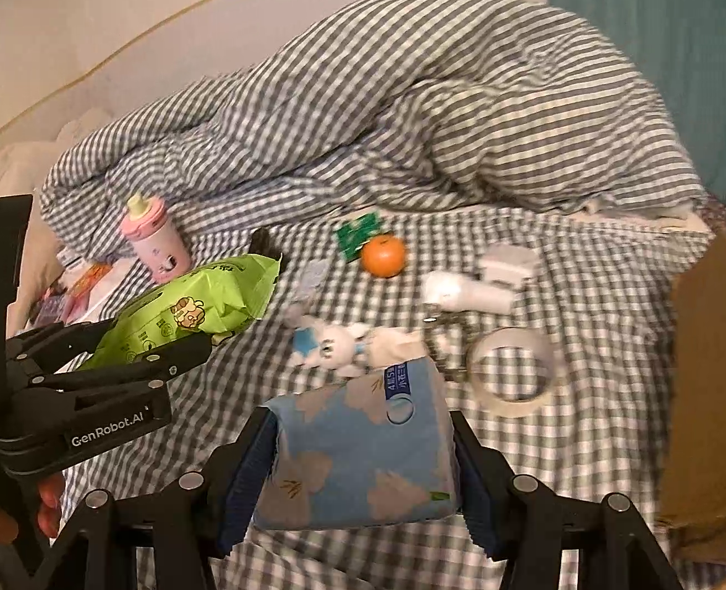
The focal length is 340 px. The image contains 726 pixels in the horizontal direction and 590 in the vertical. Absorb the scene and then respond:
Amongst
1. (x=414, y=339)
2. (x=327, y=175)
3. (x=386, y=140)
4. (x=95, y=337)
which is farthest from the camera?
(x=327, y=175)

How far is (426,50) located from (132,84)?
4.934 ft

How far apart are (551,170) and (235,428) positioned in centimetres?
48.5

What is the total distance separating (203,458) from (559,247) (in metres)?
0.485

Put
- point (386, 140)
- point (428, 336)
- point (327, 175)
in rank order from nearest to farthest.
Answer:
point (428, 336) < point (386, 140) < point (327, 175)

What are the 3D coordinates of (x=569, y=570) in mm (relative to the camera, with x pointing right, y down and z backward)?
(155, 197, -153)

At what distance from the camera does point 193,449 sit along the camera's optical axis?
303mm

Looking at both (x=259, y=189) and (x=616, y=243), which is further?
(x=259, y=189)

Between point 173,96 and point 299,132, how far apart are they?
34.0 centimetres

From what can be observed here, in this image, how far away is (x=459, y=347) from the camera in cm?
33.5

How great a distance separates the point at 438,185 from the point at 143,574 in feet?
2.099

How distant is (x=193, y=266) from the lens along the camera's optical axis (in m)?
0.566

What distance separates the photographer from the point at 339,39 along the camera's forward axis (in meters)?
0.362

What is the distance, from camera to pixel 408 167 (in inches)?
19.37

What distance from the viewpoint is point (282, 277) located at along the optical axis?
468 millimetres

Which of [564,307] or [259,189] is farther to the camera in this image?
[259,189]

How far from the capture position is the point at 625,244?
1.202 ft

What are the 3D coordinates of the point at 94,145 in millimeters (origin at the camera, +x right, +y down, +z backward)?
(-527, -315, -474)

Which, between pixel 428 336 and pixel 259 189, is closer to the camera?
pixel 428 336

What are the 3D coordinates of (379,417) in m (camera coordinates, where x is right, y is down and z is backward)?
(0.005, 0.038, -0.101)

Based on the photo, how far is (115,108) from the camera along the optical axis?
1160 millimetres

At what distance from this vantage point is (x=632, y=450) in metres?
0.208

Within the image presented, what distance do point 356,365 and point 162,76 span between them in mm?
1538
